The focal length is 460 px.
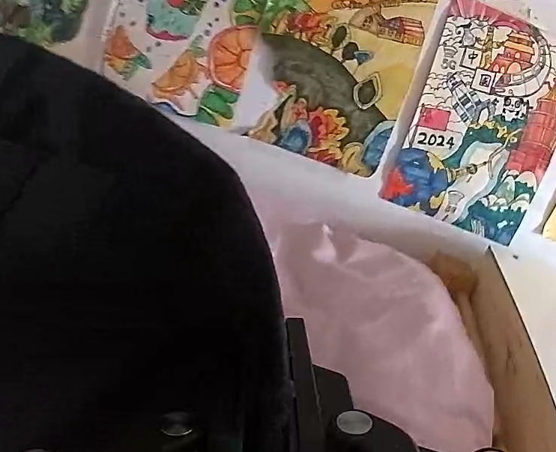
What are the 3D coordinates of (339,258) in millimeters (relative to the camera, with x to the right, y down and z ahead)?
(88, 48, 663)

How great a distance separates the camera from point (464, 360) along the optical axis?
48.8 cm

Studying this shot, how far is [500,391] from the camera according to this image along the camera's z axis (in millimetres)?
501

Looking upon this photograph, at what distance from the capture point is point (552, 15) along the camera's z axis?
22.63 inches

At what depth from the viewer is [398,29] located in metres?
0.646

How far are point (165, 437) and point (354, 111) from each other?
0.692 metres

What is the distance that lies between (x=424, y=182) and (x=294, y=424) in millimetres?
713

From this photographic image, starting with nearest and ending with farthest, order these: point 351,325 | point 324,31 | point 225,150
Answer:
point 351,325, point 324,31, point 225,150

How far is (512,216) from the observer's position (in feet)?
2.412

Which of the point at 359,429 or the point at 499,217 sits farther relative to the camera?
the point at 499,217

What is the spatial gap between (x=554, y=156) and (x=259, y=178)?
51.5cm

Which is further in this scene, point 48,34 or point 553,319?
point 48,34

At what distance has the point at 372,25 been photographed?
650 millimetres

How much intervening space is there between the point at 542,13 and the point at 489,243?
0.407 meters

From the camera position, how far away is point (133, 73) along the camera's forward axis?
29.46 inches

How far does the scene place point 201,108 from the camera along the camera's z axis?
75.9cm

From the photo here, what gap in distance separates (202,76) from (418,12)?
36.5cm

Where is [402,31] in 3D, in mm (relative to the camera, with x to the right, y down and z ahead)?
(192, -295, 646)

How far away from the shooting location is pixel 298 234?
0.698 m

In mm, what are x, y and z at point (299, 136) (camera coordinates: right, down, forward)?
(36, -147, 755)

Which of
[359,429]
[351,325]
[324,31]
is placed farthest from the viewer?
[324,31]

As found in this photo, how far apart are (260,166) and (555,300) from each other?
53.7cm
